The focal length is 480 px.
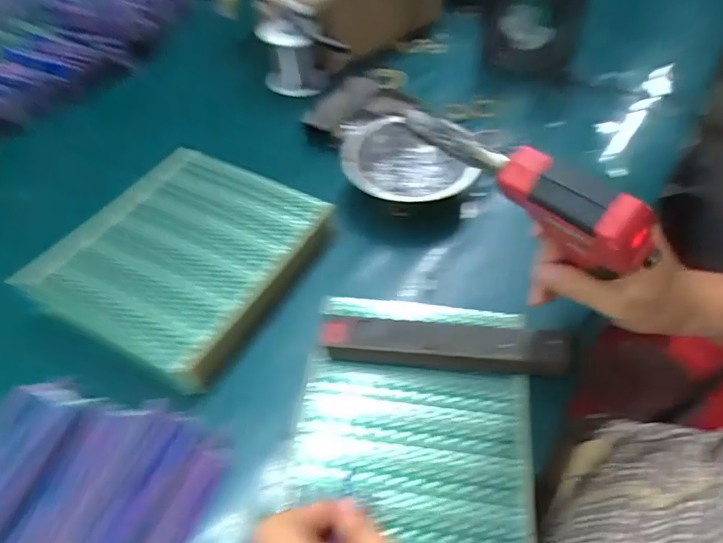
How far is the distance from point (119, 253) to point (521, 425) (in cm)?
34.8

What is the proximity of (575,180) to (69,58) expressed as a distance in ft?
2.131

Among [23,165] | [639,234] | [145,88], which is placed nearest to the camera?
[639,234]

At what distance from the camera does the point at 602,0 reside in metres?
0.732

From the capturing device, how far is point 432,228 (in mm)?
461

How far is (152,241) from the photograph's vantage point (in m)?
0.412

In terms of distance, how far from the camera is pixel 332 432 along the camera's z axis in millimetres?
338

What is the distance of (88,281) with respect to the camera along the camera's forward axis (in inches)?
15.30

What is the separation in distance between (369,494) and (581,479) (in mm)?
188

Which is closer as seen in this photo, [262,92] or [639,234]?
[639,234]

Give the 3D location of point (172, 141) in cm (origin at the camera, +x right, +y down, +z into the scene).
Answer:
(-23.5, -16.1, 62.9)

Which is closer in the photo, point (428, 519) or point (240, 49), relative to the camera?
point (428, 519)

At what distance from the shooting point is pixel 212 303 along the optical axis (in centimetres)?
37.4

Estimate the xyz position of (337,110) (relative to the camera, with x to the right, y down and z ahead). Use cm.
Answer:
(-2.5, -18.1, 55.9)

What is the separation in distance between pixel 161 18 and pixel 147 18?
1.9 centimetres

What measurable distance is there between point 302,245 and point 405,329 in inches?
4.62

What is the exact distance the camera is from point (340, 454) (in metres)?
0.327

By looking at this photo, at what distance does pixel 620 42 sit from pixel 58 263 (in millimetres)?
942

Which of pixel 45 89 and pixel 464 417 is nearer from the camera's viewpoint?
pixel 464 417

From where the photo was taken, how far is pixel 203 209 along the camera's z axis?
17.11 inches

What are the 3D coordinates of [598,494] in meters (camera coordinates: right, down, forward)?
(0.177, 0.167, 0.332)

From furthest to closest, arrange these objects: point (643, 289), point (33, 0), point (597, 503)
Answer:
point (33, 0) → point (597, 503) → point (643, 289)

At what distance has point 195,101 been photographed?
650mm
